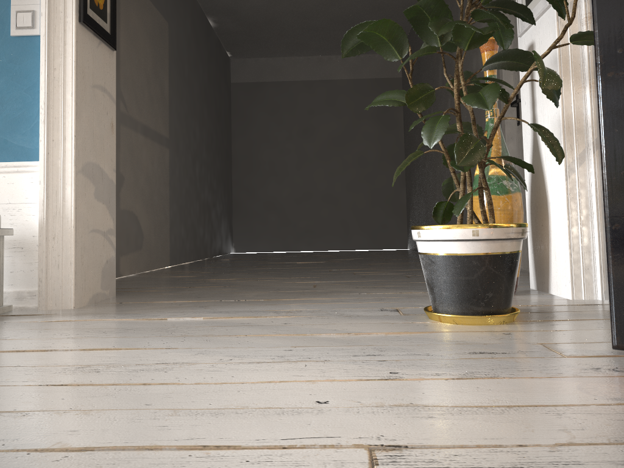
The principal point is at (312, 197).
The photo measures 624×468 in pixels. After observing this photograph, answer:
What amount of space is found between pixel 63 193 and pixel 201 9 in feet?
15.9

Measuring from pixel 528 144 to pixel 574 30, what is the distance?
54cm

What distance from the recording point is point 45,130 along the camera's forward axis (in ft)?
7.10

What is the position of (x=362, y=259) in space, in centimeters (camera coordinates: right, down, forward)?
(51, 63, 546)

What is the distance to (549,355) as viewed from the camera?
1.19m

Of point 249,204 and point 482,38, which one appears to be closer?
point 482,38

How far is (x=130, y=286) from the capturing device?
9.96ft

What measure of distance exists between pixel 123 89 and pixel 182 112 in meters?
1.59

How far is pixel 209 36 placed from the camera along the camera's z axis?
22.6 feet

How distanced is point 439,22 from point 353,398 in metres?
1.17

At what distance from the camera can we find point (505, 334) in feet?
4.72

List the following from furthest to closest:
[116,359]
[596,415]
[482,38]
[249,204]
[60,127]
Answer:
[249,204] > [60,127] > [482,38] > [116,359] > [596,415]

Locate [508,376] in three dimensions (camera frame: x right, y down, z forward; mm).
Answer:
(373, 340, 1024)

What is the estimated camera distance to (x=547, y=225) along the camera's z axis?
7.50 ft

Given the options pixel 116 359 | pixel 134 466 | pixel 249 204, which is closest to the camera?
pixel 134 466

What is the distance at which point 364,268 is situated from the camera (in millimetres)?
4091

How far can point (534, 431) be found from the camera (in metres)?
0.74

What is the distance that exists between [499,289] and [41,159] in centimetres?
178

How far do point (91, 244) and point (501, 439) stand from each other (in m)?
1.99

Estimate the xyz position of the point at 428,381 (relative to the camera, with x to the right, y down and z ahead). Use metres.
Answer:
(0.22, 0.34, 1.00)

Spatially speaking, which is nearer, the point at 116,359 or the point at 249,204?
the point at 116,359

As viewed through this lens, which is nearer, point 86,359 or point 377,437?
point 377,437

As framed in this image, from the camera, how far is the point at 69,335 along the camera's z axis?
1.56 metres
